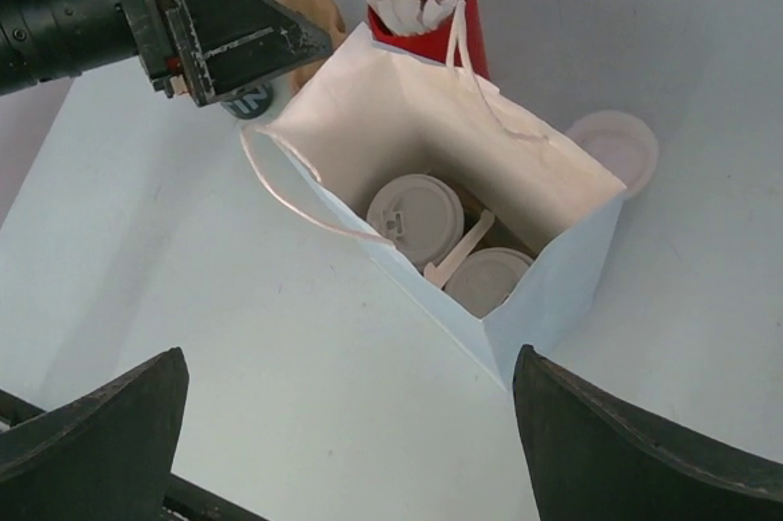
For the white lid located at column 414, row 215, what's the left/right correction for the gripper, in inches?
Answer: 2.2 inches to the right
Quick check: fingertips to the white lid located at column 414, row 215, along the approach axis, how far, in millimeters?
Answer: 306 millimeters
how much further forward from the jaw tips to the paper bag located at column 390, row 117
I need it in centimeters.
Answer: 34.1 centimeters
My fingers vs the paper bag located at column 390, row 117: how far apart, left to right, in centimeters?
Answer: 3.2 centimeters to the right
